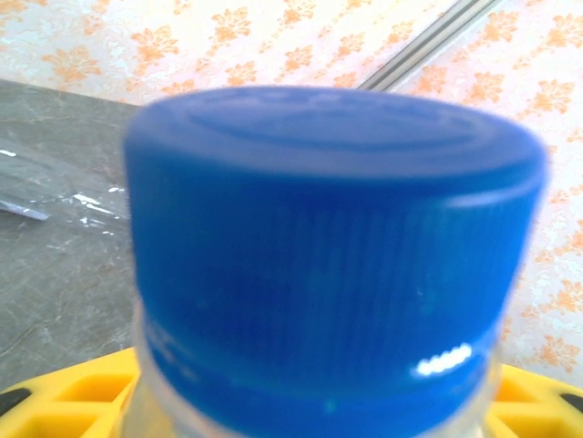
Camera distance of the surface at <73, 381>?
Options: 6.6 cm | 4.1 cm
6.6 cm
Does the surface at <34, 342> fall at a range of less than 10 cm from the camera?
Options: Yes | No
No
From where this photo was taken, how far away is the surface at <544, 224>?
Options: 233.8 cm | 55.2 cm | 144.5 cm | 89.3 cm
55.2 cm
Is distance camera to the surface at <147, 65> smaller than 19 cm?
Options: No | Yes
No
